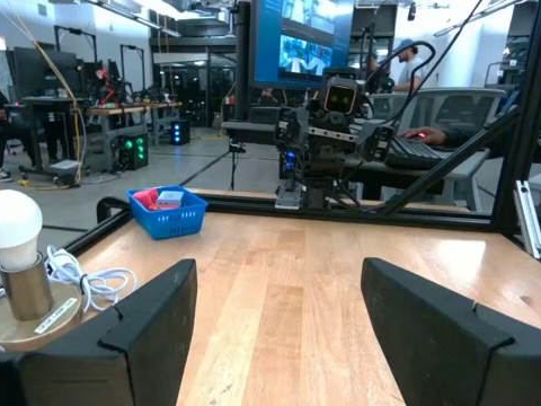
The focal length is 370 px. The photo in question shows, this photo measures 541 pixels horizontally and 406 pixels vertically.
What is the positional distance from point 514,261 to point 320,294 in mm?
355

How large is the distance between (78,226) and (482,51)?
4324 mm

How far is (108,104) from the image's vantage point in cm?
400.3

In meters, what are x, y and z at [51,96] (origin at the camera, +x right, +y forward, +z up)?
(-2.182, 3.472, 1.062)

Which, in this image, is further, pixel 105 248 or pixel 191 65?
pixel 191 65

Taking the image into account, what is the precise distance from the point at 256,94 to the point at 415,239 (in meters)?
0.768

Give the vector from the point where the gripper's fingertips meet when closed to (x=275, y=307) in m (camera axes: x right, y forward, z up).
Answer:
(0.004, 0.337, -0.107)

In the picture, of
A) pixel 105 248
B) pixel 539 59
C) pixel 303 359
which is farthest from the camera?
pixel 539 59

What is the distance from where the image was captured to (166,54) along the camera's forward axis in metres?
5.101

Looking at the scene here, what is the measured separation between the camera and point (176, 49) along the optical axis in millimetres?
5137

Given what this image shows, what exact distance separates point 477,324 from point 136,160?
4.468m

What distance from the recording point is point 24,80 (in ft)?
10.993

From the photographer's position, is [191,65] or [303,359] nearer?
[303,359]

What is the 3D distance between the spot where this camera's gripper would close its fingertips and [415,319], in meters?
0.041

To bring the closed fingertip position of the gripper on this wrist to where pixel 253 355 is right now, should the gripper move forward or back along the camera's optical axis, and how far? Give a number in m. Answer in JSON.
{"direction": "forward", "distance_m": 0.252}

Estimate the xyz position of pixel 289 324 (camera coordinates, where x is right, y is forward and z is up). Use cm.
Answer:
(2.1, 41.5, -13.8)

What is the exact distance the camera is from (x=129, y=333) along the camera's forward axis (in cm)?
6.1

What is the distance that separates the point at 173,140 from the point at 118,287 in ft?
16.380

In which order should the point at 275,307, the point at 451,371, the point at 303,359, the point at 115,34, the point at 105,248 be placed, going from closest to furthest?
the point at 451,371, the point at 303,359, the point at 275,307, the point at 105,248, the point at 115,34

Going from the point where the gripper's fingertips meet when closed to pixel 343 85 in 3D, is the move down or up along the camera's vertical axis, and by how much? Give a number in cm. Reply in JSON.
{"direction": "up", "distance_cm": 20.4}

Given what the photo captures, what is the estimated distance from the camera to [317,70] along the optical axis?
4.618 ft

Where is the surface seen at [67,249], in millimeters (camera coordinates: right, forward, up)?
(-314, 539, -72)

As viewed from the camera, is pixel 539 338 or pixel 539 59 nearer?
pixel 539 338

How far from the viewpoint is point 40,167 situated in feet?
11.773

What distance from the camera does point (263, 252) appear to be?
0.600 metres

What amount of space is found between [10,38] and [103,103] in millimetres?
1726

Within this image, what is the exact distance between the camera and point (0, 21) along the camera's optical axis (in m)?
4.269
